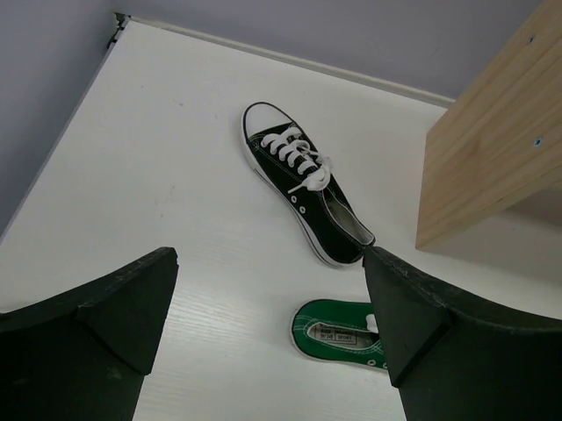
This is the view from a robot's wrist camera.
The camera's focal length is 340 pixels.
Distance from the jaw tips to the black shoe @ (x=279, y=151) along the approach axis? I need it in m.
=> approx. 0.242 m
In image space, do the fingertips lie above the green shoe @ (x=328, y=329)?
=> yes
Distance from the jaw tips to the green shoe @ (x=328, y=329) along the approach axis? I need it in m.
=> approx. 0.046 m
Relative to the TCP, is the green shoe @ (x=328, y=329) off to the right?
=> yes
